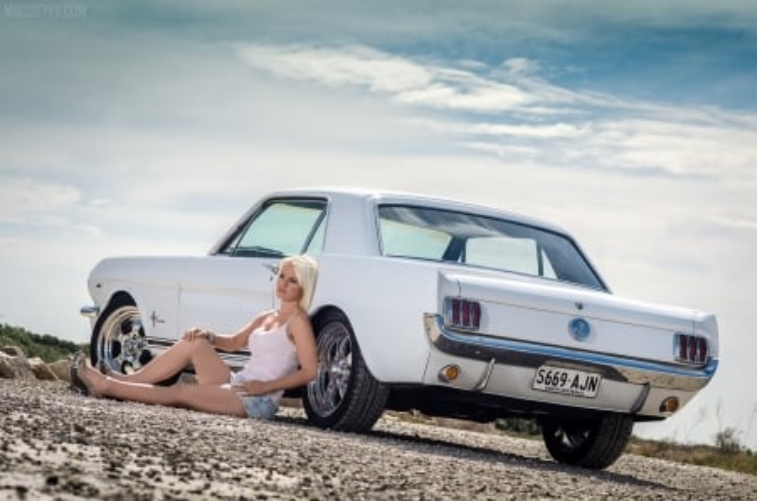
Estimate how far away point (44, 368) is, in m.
14.97
